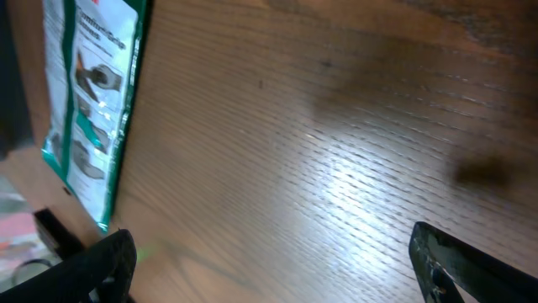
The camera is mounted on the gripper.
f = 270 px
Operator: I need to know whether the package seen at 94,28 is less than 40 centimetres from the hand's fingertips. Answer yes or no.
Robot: yes
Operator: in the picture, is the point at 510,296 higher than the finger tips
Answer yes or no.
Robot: no
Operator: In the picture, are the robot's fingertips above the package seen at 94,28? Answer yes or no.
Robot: no
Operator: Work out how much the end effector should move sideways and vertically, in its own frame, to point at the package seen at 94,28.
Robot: left 12.4 centimetres, then up 7.0 centimetres
